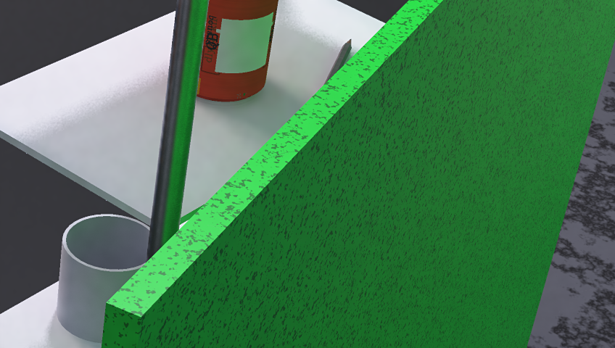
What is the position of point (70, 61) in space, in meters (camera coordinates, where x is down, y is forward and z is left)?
(-0.094, 1.334, 0.196)

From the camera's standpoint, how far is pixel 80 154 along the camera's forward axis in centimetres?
121.9

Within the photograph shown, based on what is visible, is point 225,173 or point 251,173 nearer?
point 251,173

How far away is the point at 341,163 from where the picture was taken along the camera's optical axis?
105.0 cm

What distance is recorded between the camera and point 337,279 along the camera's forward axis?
3.769ft

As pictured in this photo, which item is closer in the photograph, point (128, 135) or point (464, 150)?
point (128, 135)

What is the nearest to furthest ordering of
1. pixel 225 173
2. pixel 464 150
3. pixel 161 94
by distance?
pixel 225 173 < pixel 161 94 < pixel 464 150

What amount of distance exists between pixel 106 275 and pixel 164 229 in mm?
243

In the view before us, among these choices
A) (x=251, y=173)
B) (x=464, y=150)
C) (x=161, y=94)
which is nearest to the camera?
(x=251, y=173)

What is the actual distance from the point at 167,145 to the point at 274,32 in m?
0.347

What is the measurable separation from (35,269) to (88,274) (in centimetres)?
13.9

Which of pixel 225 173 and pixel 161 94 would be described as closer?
pixel 225 173

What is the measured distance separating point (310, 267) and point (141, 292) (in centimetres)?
26.9

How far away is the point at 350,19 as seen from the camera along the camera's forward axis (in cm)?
147.6

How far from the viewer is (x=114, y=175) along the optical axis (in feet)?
3.943

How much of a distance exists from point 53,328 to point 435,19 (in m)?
0.481

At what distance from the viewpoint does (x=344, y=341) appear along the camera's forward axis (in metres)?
1.236

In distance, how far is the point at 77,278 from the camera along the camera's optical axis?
1.382 m

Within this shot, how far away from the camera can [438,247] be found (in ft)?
4.797

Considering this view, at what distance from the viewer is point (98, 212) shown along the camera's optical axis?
158.9 centimetres

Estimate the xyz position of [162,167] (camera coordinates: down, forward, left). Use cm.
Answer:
(-0.5, 111.8, 10.1)

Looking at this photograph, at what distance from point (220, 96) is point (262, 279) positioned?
36.0 centimetres

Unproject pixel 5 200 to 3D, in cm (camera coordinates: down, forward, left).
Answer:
(2.6, 158.2, 29.7)
